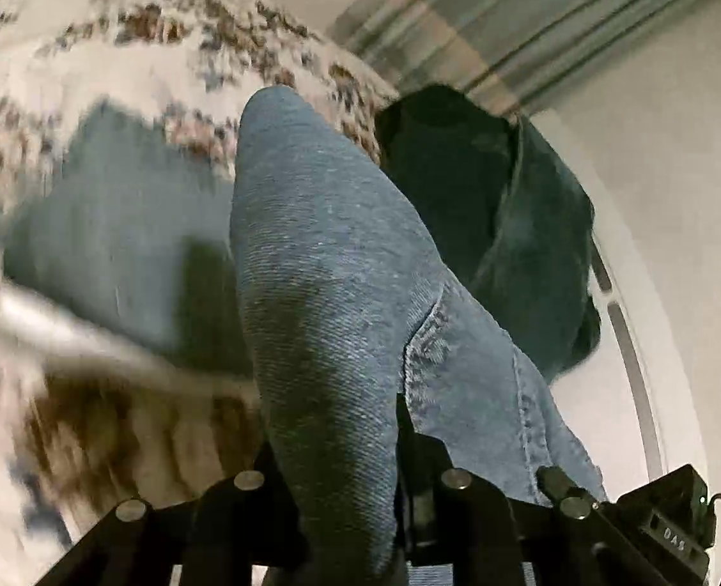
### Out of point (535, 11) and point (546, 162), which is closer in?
Point (546, 162).

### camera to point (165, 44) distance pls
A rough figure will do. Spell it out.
Sixty-two centimetres.

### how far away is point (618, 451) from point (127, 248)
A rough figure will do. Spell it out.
One hundred thirteen centimetres.

